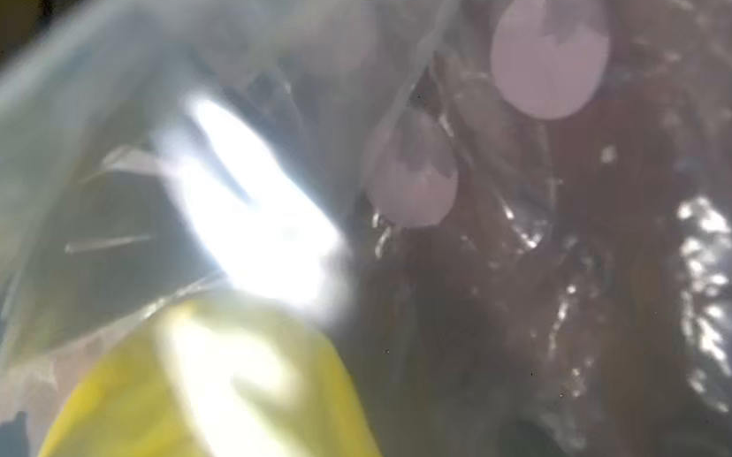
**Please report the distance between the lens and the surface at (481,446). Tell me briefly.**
Measured from the camera, the surface at (481,446) is 14 centimeters away.

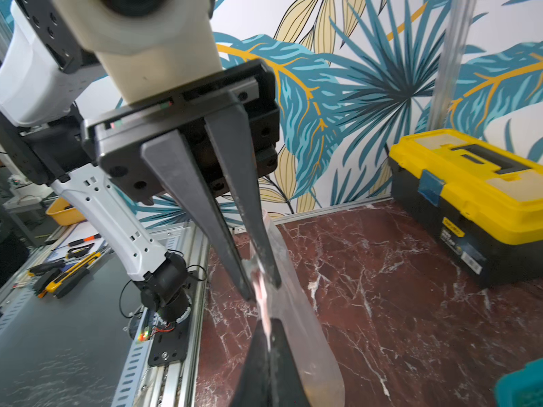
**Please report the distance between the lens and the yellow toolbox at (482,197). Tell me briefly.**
Measured from the camera, the yellow toolbox at (482,197) is 41 centimeters away.

